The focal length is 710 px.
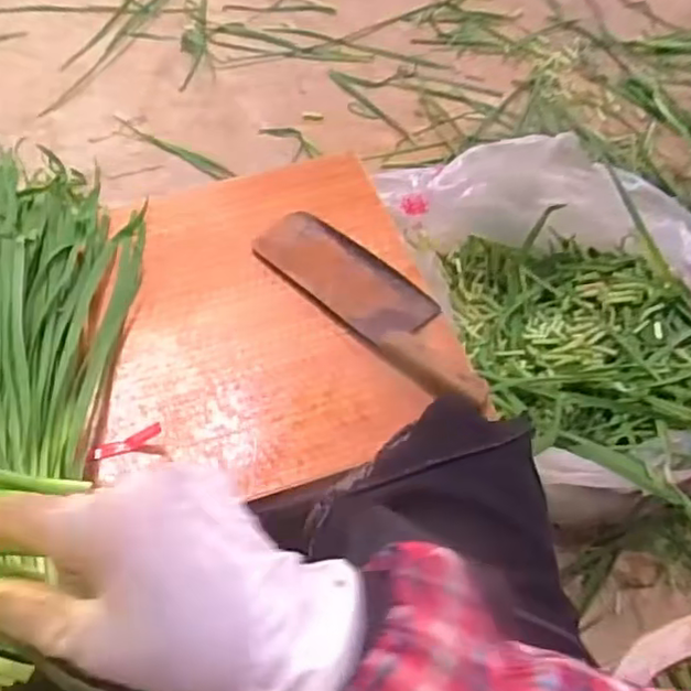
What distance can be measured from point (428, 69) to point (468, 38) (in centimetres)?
11.9

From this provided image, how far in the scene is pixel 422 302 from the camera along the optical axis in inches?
28.64

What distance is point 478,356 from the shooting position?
1.009 meters

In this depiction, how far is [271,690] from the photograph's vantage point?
23.1cm

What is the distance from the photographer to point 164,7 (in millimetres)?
1360

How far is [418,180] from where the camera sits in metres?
0.905

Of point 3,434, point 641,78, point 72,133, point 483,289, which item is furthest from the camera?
point 641,78

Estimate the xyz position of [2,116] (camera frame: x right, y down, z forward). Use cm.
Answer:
(-59.7, -39.9, 119.2)

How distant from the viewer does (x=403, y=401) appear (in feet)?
2.171

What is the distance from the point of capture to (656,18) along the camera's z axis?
1529 millimetres

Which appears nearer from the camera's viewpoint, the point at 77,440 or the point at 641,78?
the point at 77,440

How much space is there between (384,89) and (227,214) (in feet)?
2.283

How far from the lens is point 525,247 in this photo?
3.497 feet

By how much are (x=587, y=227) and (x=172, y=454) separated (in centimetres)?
72.5

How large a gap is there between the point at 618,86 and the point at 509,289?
0.561 m

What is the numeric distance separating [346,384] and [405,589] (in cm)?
42.4

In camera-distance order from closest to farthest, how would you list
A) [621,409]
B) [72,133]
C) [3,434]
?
1. [3,434]
2. [621,409]
3. [72,133]

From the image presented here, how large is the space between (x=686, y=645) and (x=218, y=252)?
0.529m

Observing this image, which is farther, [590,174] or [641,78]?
[641,78]

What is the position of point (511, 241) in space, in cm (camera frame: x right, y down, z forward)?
(23.4, -14.7, 107.7)

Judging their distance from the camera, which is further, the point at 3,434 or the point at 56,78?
the point at 56,78

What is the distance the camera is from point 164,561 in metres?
0.231

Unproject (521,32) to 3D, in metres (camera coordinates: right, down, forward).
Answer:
(0.325, -0.591, 1.441)
